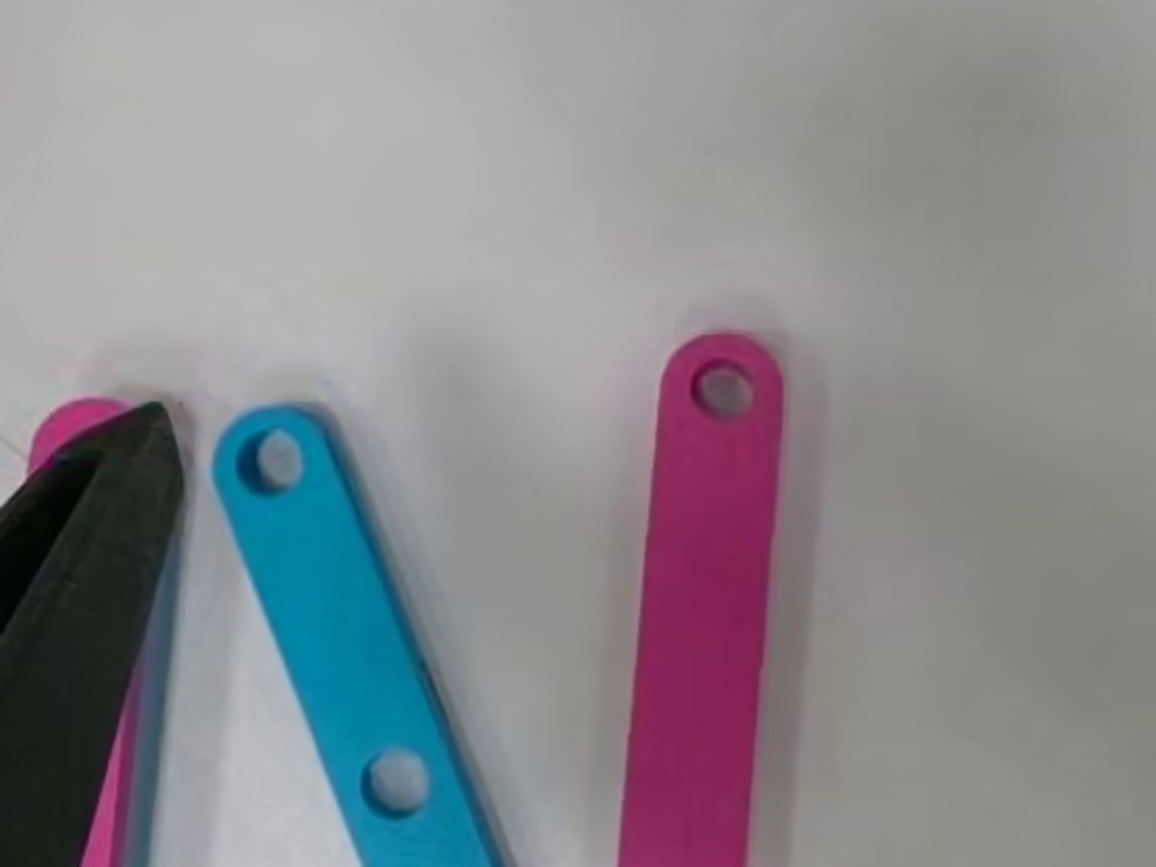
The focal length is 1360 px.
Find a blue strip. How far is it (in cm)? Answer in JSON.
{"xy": [319, 574], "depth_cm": 19.7}
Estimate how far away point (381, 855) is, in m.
0.191
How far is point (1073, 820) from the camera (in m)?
0.189
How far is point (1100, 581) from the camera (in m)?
0.192
